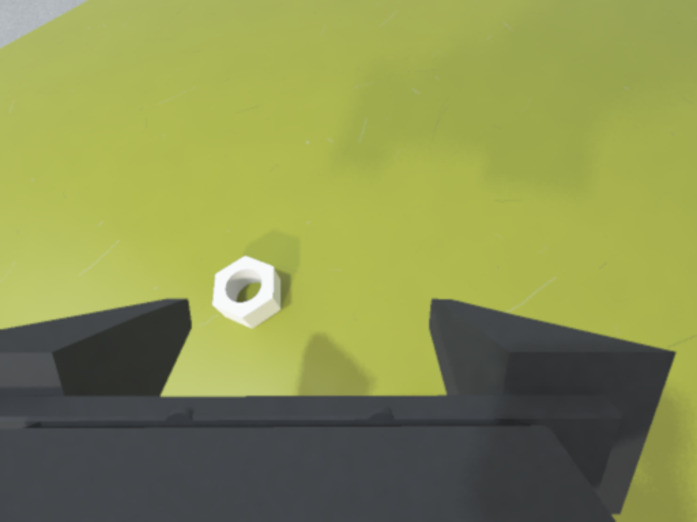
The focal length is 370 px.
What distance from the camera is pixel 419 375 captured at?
7.17 inches

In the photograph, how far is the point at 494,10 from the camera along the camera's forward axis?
0.334m

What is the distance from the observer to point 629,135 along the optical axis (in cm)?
24.5

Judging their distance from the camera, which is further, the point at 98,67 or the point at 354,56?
the point at 98,67

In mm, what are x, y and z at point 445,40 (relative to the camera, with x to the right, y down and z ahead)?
(84, -192, 318)

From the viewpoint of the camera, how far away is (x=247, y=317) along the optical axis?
0.192m

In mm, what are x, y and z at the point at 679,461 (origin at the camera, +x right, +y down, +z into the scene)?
(140, 85, 155)

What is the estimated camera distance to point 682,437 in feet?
0.521

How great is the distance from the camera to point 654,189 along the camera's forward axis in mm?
222

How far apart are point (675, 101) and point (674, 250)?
129mm

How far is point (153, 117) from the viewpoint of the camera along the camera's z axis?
1.002 feet

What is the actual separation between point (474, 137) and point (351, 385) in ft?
0.616

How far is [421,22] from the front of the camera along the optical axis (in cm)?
33.6

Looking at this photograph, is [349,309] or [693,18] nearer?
[349,309]

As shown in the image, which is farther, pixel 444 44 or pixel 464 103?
pixel 444 44

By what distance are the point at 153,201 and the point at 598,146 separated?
30.5 centimetres

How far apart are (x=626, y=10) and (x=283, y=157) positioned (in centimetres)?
32.1
